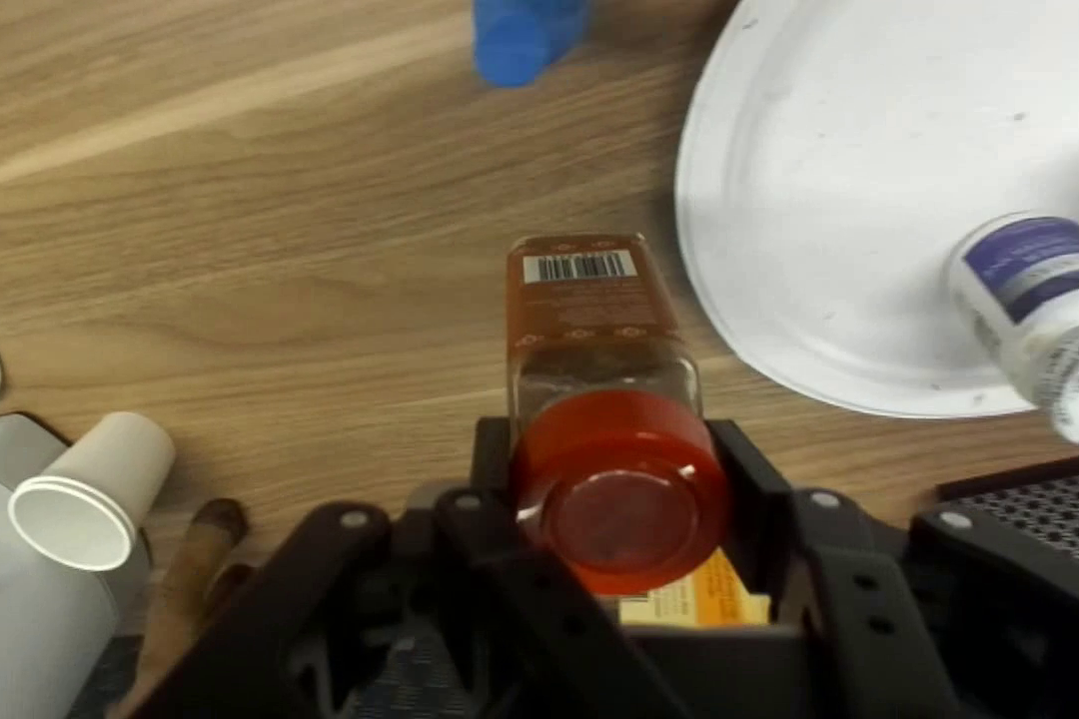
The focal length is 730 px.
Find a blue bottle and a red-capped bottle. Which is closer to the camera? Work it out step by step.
Blue bottle: at (527, 41), depth ~ 16.0 cm
Red-capped bottle: at (610, 430), depth ~ 13.5 cm
Compare the depths: 13.5 < 16.0
Answer: red-capped bottle
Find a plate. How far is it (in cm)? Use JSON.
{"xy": [840, 190], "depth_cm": 27.2}
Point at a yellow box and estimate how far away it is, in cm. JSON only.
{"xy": [715, 595], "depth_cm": 33.4}
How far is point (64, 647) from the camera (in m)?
0.389
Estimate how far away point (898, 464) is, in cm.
34.3
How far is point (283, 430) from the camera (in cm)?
39.5
